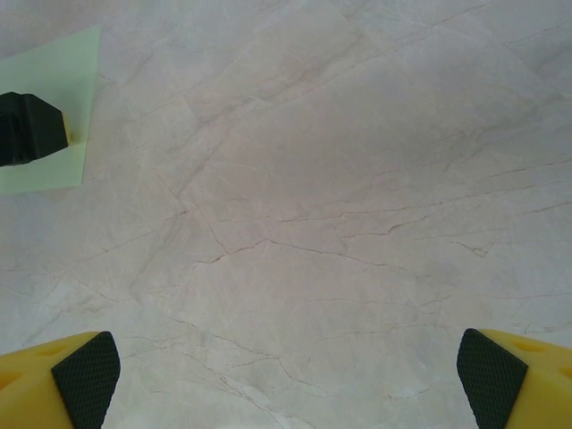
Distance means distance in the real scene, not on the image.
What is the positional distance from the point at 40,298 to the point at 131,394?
6.05 inches

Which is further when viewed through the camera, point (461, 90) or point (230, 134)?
point (230, 134)

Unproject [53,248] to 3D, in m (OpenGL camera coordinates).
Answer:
(-0.241, -0.034, -0.366)

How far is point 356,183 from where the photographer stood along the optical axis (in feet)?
0.819

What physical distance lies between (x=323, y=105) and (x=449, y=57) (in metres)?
0.091

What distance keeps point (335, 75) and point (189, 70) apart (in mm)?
147

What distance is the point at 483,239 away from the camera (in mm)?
212

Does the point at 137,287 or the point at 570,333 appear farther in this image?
the point at 137,287

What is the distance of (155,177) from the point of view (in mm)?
326

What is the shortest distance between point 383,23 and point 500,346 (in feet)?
0.838

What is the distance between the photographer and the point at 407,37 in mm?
253

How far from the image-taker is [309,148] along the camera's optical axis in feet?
0.881

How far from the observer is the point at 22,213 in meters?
0.398

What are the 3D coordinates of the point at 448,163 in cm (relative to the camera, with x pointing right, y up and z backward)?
(10.8, 3.4, -22.7)

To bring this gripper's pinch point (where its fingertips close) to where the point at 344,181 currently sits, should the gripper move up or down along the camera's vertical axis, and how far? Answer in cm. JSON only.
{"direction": "up", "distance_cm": 5.9}

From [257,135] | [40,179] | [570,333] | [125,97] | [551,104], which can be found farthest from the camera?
[40,179]

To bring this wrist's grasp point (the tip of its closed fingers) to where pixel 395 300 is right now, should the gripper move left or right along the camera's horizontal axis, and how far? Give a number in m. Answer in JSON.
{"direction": "right", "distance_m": 0.072}

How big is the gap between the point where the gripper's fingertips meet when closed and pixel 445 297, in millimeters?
158

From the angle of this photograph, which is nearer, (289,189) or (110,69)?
(289,189)

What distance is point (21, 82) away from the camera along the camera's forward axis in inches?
17.42

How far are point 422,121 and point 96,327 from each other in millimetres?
327

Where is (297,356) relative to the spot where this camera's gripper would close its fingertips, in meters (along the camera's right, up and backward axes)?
(0.009, -0.063, -0.153)

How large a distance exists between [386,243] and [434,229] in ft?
0.103

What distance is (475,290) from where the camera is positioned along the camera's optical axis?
0.210 m

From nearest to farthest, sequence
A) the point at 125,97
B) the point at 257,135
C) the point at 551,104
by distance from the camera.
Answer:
1. the point at 551,104
2. the point at 257,135
3. the point at 125,97

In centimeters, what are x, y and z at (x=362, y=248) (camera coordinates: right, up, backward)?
(5.5, -2.2, -24.0)

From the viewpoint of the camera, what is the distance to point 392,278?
229 millimetres
